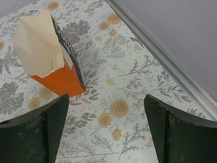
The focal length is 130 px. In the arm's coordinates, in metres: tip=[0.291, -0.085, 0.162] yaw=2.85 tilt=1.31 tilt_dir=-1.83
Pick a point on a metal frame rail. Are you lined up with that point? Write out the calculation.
Metal frame rail: at (162, 57)
Where the gripper would land if lowered vertically: (115, 118)
Offset right in the picture ≈ 0.124 m
Offset up in the picture ≈ 0.143 m
Picture right, in the arm's axes = (cos(yaw), sin(yaw)) = (cos(2.85), sin(2.85)) = (-0.958, 0.287)
Picture up, in the arm's axes = (-sin(yaw), cos(yaw)) = (-0.287, -0.958)
Move = offset right · picture right + offset up · picture up = 0.124 · (-0.958, 0.287) + 0.143 · (-0.287, -0.958) = (-0.160, -0.101) m
New position = tip + move = (0.291, -0.085) + (-0.160, -0.101) = (0.131, -0.186) m
Length of the move = √((-0.160)² + (-0.101)²) = 0.189 m
Lined up (within 0.02 m)? 0.189 ≥ 0.02, so no
